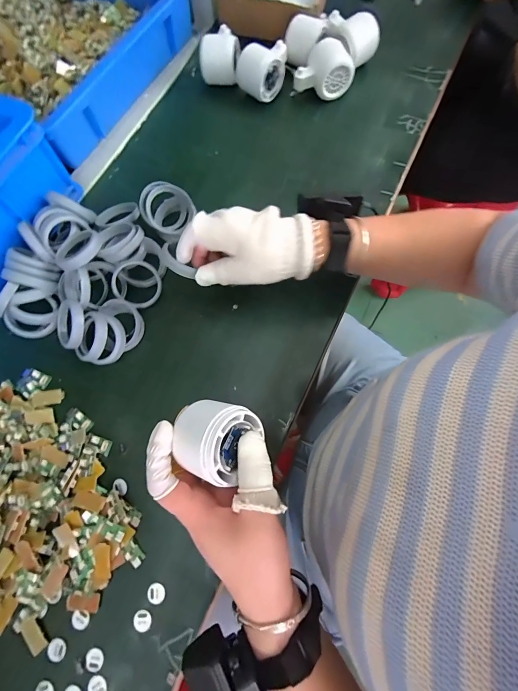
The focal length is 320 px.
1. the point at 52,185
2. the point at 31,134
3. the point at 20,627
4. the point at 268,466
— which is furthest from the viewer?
the point at 52,185

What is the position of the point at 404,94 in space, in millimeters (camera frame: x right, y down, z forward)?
(230, -395, 500)

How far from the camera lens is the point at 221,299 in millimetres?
407

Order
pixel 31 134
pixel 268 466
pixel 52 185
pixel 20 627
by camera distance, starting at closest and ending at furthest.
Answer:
pixel 268 466 → pixel 20 627 → pixel 31 134 → pixel 52 185

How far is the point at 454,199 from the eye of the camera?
2.670ft

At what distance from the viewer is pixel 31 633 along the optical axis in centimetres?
30.7

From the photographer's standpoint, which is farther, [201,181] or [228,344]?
[201,181]

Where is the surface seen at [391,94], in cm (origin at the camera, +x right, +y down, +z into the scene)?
(21.0, -39.8, 50.5)

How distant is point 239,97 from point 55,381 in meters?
0.508

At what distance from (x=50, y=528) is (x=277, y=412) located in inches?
10.44

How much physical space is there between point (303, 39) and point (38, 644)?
842mm

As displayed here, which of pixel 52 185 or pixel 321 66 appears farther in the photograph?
pixel 321 66

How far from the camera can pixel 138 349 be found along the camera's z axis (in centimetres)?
38.8

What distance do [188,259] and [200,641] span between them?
328 millimetres

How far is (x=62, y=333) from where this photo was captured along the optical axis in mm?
389

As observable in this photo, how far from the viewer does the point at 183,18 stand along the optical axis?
0.546m

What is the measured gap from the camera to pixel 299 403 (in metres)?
0.359

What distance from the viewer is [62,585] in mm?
315

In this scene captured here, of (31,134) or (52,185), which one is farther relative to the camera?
(52,185)

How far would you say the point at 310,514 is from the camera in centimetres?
36.5

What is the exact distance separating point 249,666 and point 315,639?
0.160ft

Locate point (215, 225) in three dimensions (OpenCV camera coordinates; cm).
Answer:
(-4.3, -11.8, 31.2)

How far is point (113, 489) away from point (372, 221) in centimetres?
39.6
